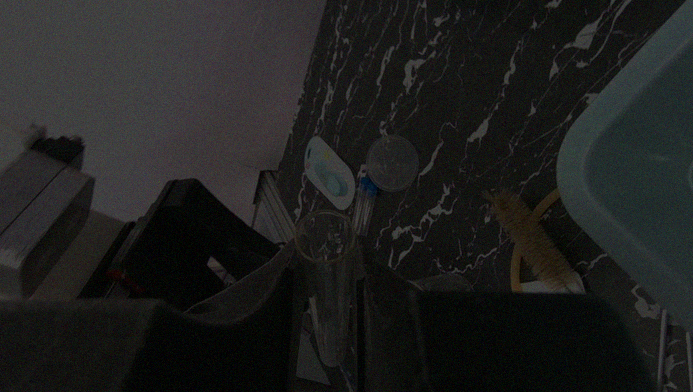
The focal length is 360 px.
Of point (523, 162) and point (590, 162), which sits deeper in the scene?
point (523, 162)
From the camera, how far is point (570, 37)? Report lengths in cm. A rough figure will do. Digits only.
27
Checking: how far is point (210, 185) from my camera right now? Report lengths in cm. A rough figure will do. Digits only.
77
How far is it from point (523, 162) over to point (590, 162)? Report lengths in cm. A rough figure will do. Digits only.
18
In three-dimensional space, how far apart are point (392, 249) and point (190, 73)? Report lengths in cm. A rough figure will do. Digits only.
46
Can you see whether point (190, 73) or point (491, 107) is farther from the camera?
point (190, 73)
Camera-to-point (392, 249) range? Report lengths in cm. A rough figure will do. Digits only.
45
